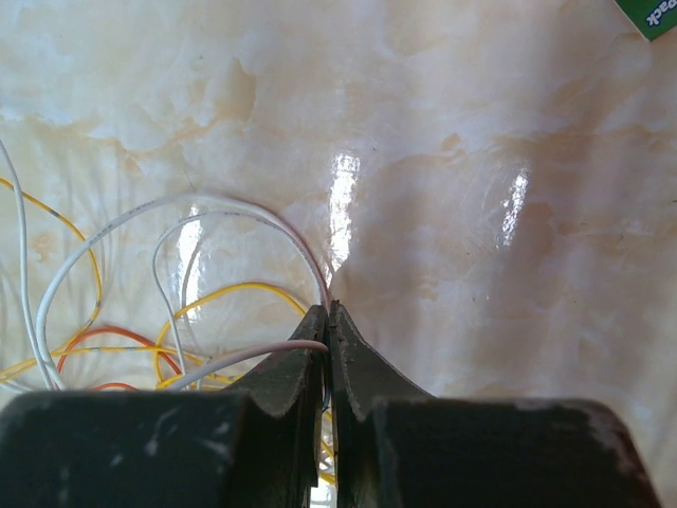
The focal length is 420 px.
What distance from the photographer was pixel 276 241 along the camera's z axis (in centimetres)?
16.0

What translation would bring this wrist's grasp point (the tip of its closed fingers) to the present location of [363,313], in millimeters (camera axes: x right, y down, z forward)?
(13, 2, 11)

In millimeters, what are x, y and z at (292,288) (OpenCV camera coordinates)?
(-18, 12, 164)

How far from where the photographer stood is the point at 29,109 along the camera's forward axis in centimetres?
16.7

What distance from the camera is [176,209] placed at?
16.5cm

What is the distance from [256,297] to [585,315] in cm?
12.2

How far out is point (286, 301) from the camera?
0.17 m

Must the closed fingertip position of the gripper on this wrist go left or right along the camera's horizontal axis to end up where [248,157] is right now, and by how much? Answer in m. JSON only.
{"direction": "left", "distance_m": 0.030}

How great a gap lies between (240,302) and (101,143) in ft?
0.28

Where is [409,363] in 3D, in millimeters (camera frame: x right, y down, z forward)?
(28, 41, 162)

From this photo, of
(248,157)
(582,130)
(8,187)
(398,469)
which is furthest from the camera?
(8,187)

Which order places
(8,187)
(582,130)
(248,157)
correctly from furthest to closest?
(8,187)
(248,157)
(582,130)

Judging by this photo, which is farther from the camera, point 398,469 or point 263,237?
point 263,237

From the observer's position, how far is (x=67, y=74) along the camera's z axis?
0.526 feet

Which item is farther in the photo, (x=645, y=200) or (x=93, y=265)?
(x=93, y=265)

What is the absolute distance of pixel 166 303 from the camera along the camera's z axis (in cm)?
17.6

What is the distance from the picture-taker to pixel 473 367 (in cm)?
15.7

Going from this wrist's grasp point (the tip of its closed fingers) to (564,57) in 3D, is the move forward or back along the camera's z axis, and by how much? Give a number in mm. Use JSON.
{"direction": "back", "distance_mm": 21}

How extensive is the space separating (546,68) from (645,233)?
6.3 cm

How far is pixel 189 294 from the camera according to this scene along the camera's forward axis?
0.17 metres

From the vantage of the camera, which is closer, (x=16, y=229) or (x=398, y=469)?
(x=398, y=469)

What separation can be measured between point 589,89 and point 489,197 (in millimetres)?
44

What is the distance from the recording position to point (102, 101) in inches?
6.30

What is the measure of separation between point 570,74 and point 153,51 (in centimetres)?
14.4

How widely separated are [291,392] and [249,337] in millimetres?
102

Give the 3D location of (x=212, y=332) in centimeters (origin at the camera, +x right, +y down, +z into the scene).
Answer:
(-5.4, 3.2, 17.5)

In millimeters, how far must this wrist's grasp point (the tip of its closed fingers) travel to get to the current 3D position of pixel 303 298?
18
